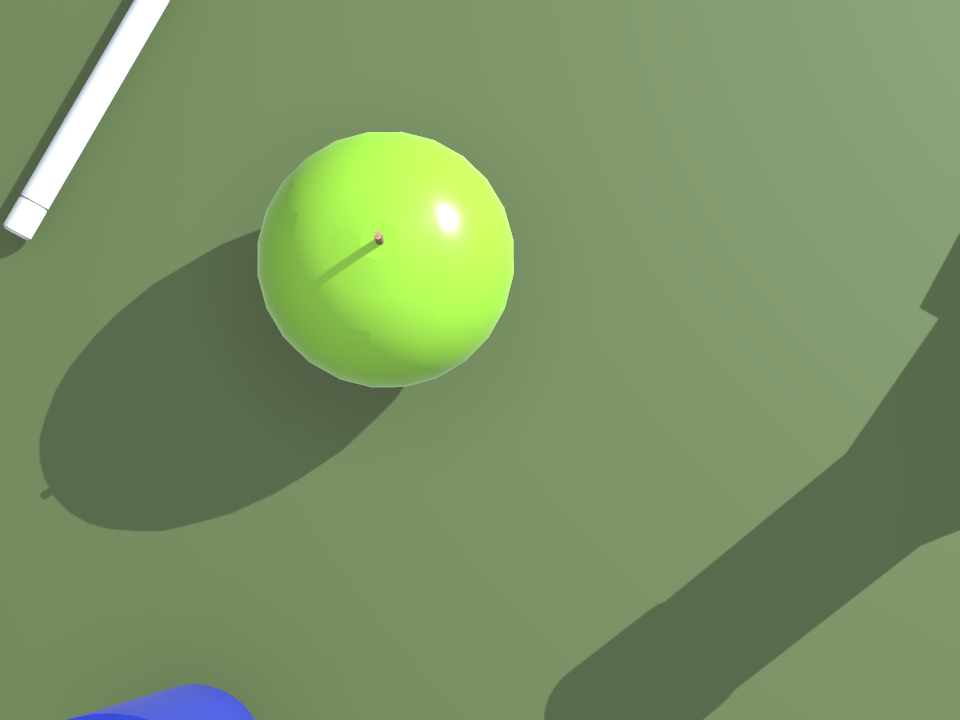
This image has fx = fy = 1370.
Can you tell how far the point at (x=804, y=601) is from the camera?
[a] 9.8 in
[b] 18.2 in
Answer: b
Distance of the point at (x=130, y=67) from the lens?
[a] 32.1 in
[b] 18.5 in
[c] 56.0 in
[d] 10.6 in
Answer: b
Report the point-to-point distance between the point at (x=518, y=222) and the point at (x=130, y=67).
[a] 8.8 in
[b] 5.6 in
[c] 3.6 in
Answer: b
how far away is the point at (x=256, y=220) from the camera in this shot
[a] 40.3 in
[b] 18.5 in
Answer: b
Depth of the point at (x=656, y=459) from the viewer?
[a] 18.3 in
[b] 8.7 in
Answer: a
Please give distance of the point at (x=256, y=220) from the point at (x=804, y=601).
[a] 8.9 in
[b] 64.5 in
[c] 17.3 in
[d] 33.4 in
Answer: a
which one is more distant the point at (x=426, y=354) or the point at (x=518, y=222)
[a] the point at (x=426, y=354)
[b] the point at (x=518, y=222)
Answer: b
